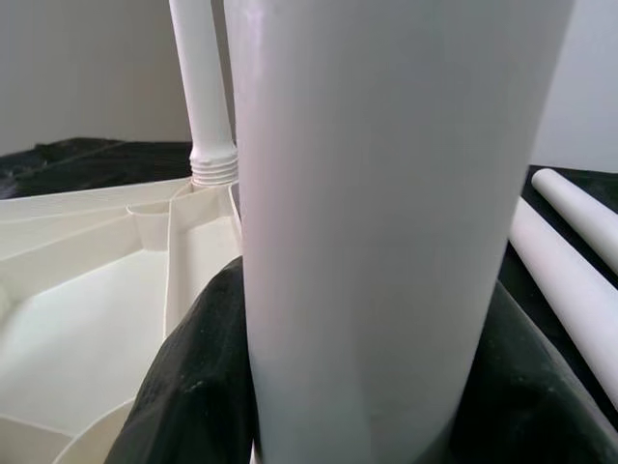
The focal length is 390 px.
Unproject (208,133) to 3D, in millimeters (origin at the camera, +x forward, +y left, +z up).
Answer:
(387, 100, 92)

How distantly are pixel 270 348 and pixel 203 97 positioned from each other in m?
0.361

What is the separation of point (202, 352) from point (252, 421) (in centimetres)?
1.7

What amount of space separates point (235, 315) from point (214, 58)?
0.360 meters

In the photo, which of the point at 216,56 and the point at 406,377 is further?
the point at 216,56

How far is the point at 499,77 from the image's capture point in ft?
0.155

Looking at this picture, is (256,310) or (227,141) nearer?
(256,310)

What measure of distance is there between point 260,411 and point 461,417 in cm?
3.2

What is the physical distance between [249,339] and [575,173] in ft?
1.928

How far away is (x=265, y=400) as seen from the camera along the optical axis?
0.202ft

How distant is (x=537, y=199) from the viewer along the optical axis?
1.719 ft

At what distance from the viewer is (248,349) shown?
0.205 feet

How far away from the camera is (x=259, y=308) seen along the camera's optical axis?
0.057m

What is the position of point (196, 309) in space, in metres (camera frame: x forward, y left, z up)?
(0.067, 0.019, -0.014)

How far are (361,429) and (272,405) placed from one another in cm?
1.4

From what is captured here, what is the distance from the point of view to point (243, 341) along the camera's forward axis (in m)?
0.062

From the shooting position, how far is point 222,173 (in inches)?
15.75

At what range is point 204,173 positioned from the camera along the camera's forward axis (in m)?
0.396

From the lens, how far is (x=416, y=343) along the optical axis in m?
0.053

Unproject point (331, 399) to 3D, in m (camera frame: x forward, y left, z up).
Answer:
(0.055, -0.003, -0.025)

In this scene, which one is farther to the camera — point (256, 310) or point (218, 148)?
point (218, 148)
